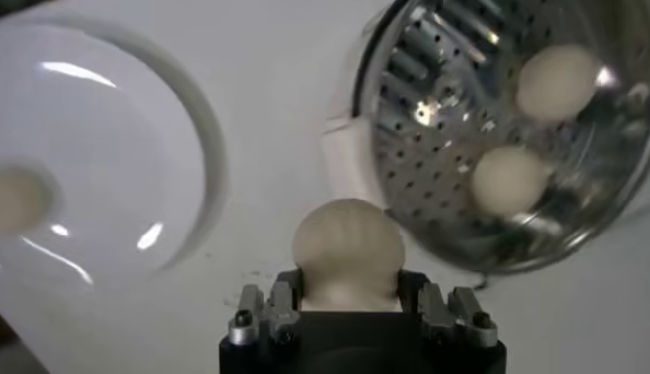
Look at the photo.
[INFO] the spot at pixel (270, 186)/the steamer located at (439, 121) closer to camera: The steamer located at (439, 121).
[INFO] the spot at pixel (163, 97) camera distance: 448 mm.
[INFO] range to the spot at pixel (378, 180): 320 mm.
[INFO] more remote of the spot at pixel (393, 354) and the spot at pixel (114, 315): The spot at pixel (114, 315).
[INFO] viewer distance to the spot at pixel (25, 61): 419 mm.
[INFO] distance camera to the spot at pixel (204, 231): 507 mm.
